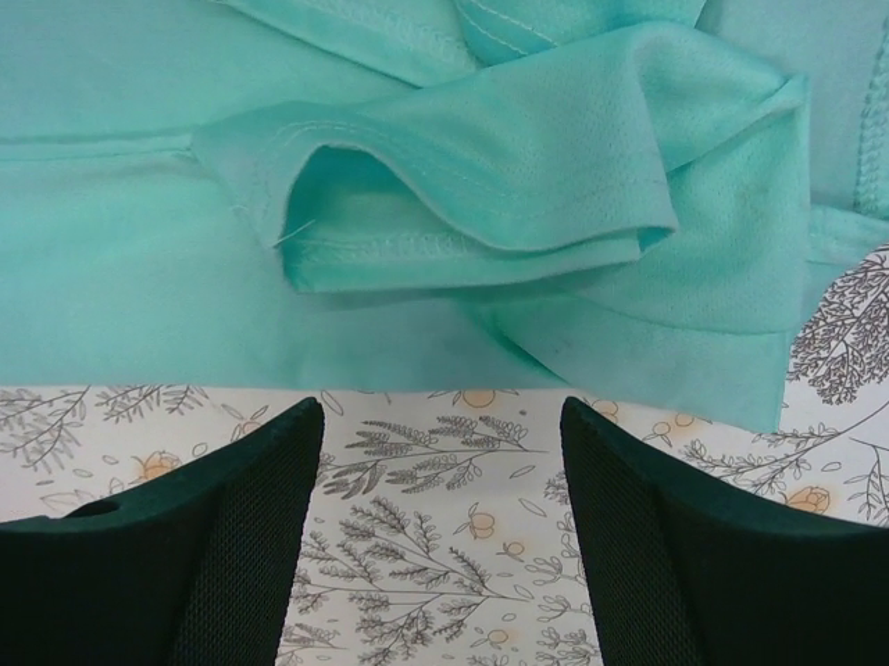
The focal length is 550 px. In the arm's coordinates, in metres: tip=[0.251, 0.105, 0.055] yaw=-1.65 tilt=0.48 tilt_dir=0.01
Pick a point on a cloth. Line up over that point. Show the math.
Cloth: pixel (581, 211)
Where the gripper would land: (447, 351)
Offset right in the picture ≈ 0.033 m
Offset up in the picture ≈ 0.054 m
Picture right, in the arm's axes = (cos(yaw), sin(yaw)) = (cos(-1.65), sin(-1.65)) = (-0.079, -0.997)
Picture up, in the arm's axes = (-sin(yaw), cos(yaw)) = (0.997, -0.079)
Move = offset right · picture right + offset up · picture up = 0.033 · (-0.079, -0.997) + 0.054 · (0.997, -0.079) = (0.051, -0.037) m
New position = tip + move = (0.251, 0.105) + (0.051, -0.037) = (0.302, 0.068) m
Distance to move = √(0.051² + (-0.037)²) = 0.063 m
Lined up already (within 0.02 m)? 0.063 ≥ 0.02, so no
